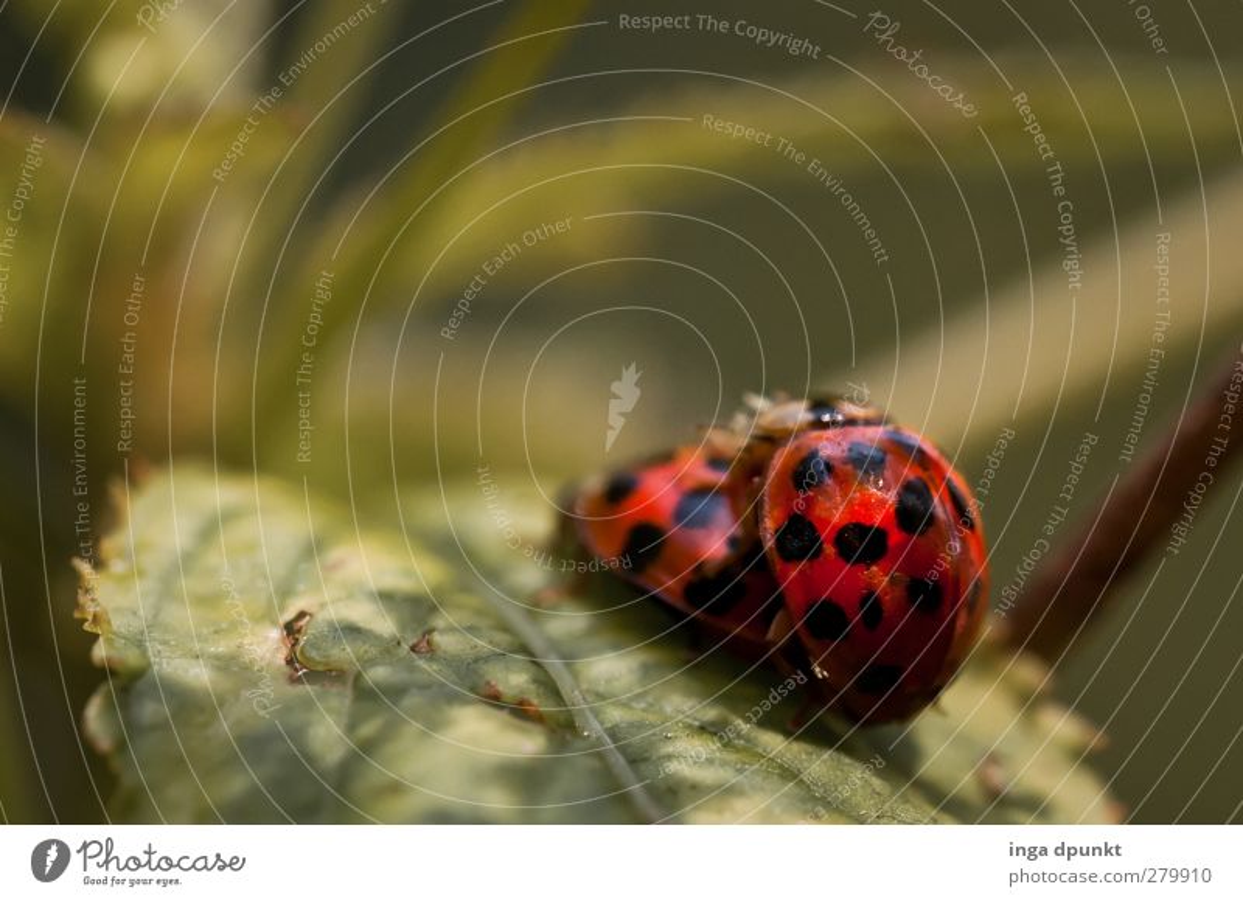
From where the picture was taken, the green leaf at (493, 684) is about 4.2 centimeters away.
